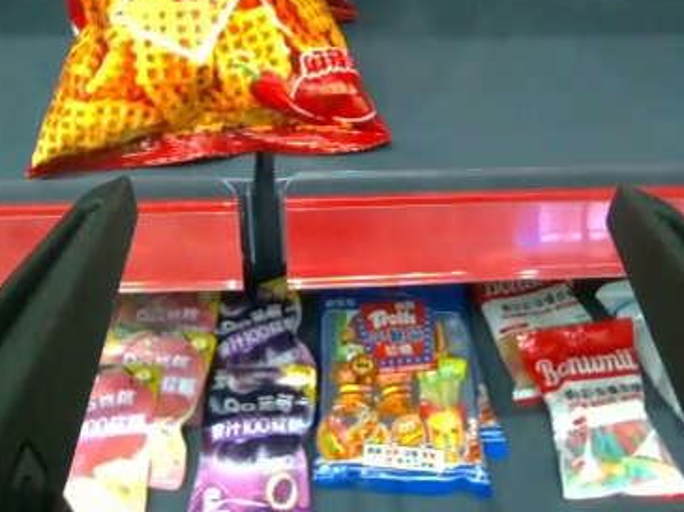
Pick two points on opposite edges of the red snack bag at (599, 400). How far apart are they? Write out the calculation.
Actual span ≈ 17.0 cm
Edges: (576, 325), (628, 494)
Span in pixels = √((628 − 576)² + (494 − 325)²) = 177 px
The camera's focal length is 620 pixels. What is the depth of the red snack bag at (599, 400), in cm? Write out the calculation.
Distance from the camera = focal length × actual span ÷ span in pixels = 620 × 17.0 ÷ 177 = 59.5 cm
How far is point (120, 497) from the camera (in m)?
0.538
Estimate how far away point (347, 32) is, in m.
0.357
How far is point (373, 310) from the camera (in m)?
0.684
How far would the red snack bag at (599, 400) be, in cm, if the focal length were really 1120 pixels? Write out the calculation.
Distance from the camera = focal length × actual span ÷ span in pixels = 1120 × 17.0 ÷ 177 = 107.6 cm
